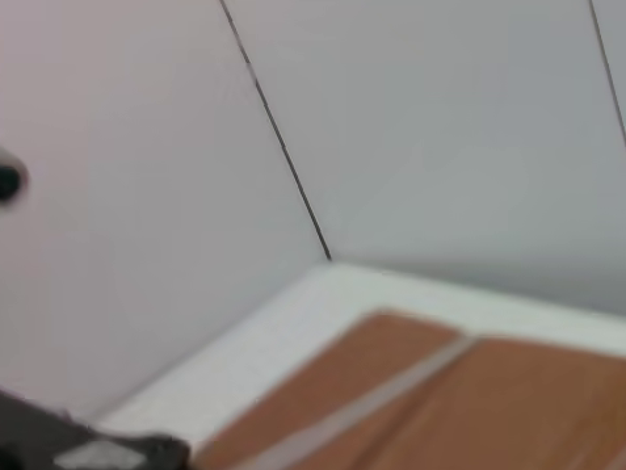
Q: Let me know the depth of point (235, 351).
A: 85.6 cm.
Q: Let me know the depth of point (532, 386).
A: 56.1 cm.
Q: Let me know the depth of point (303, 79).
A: 87.0 cm.
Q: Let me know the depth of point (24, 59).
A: 79.1 cm.
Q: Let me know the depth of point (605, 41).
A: 59.6 cm.
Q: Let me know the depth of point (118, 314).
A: 87.1 cm.
